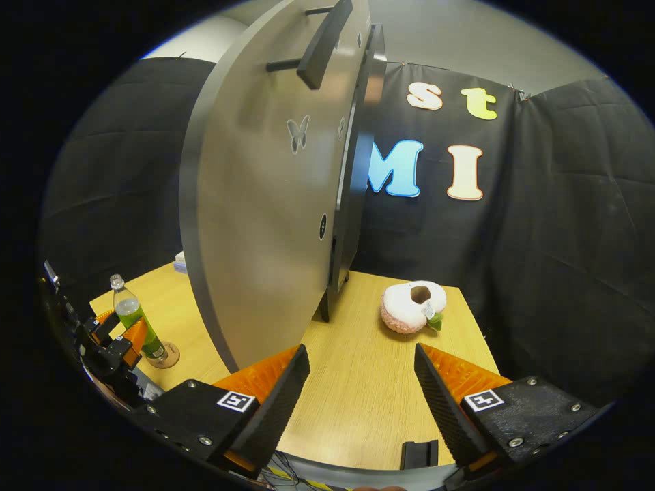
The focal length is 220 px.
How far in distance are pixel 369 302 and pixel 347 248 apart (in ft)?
0.675

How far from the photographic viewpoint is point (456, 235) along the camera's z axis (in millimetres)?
794

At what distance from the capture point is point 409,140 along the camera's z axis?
806 millimetres

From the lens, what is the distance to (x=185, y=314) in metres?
0.488

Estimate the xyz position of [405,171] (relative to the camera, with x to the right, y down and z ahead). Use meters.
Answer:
(0.317, -0.357, 0.826)

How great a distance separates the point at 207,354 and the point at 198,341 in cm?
5.4

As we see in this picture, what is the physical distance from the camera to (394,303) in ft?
1.551

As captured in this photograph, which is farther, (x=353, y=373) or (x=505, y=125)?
(x=505, y=125)

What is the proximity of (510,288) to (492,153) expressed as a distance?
679mm

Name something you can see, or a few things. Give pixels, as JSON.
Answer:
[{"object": "open cabinet door", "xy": [265, 204]}]

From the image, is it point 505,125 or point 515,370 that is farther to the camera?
point 505,125

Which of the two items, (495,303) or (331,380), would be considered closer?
(331,380)

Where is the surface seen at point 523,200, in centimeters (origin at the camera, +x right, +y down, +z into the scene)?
(77.2, -21.7, 59.5)

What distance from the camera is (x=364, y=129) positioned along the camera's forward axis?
0.420m

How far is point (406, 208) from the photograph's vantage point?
2.769 ft

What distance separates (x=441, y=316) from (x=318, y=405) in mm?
355

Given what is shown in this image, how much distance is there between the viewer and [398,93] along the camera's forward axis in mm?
788

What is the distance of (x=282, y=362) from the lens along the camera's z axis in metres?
0.118
